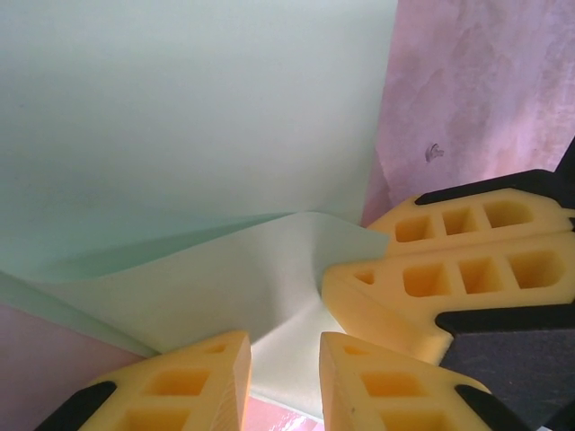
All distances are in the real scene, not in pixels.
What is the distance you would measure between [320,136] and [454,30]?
0.078 metres

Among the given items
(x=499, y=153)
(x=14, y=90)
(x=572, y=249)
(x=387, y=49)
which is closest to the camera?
(x=14, y=90)

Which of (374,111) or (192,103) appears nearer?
(192,103)

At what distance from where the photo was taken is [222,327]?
0.088 metres

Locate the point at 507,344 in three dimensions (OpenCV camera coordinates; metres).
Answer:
(0.043, 0.024, 0.066)

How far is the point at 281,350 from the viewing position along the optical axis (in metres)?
0.104

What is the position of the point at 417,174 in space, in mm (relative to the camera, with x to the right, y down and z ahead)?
(52, -17, 136)

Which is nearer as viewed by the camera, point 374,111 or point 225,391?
point 225,391

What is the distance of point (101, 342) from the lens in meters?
0.070

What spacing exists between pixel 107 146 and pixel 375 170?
8.3 cm

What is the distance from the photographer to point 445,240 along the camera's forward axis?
90 mm

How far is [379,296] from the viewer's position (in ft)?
0.275

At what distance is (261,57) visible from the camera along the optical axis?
7.9 centimetres

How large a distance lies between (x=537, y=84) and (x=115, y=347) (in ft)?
0.823

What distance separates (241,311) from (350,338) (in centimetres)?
2.8

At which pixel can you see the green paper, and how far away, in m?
(179,134), 0.071 m

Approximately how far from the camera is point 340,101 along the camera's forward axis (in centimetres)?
9.9

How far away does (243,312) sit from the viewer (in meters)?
0.091
